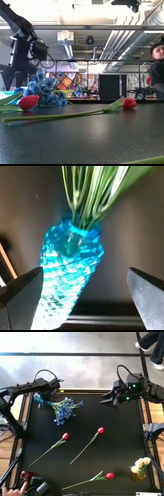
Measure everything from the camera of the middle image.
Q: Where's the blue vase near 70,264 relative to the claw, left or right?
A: left
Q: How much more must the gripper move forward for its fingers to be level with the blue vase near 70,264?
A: 10 mm
